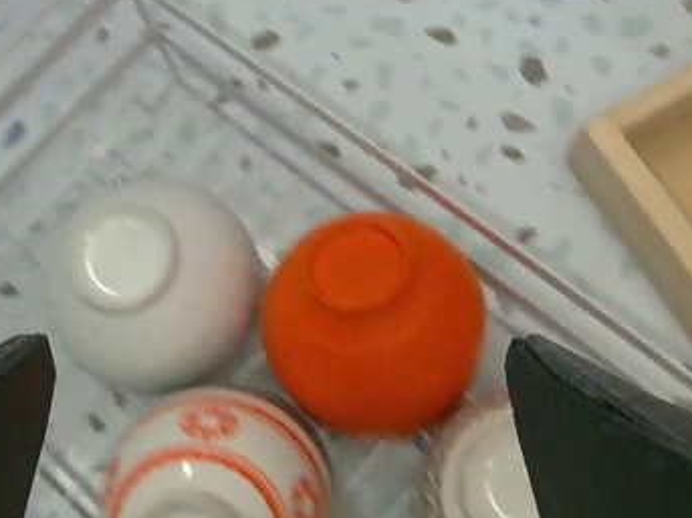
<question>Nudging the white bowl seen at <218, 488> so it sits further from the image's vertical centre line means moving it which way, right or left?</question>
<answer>Left.</answer>
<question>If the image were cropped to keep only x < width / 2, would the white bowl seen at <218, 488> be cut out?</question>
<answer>No.</answer>
